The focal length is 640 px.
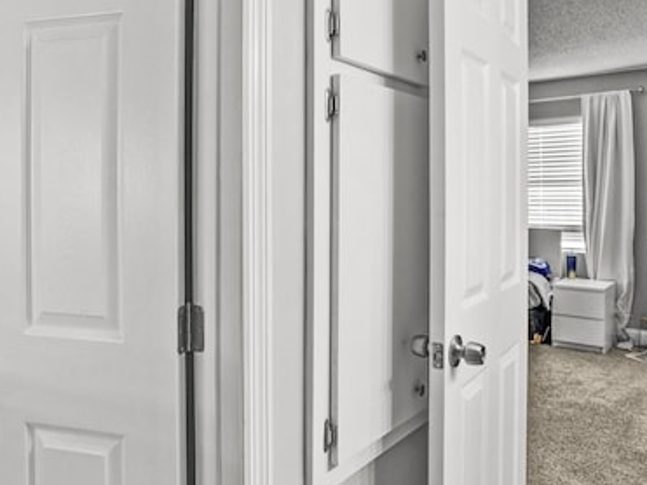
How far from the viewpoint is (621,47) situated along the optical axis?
482cm

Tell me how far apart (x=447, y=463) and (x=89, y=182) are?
93 cm

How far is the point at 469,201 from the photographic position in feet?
4.89

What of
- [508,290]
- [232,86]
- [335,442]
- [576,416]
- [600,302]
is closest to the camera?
[232,86]

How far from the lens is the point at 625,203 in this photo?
548cm

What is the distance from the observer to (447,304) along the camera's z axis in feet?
4.50

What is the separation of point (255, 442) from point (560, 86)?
5.53 metres

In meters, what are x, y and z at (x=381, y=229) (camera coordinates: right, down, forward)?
(0.13, -0.03, 1.45)

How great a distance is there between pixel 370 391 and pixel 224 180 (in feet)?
2.00

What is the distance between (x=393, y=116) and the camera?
1.48 metres

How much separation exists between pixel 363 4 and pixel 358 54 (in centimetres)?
11

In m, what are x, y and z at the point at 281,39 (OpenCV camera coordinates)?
(-0.08, -0.37, 1.15)

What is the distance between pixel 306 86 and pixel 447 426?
0.76 meters

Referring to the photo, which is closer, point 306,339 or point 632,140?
point 306,339

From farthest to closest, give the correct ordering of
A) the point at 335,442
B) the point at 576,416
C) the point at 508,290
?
the point at 576,416, the point at 508,290, the point at 335,442

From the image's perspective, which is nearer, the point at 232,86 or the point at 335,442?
the point at 232,86

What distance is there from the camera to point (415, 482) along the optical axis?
176 cm

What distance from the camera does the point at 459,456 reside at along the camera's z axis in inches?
57.3

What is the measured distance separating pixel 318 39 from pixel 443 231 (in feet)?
1.53

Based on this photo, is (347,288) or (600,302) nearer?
(347,288)

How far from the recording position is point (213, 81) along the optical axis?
111cm

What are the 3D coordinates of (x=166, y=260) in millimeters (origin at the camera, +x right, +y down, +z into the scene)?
(-282, 33, 1125)

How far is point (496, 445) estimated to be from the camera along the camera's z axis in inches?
68.4
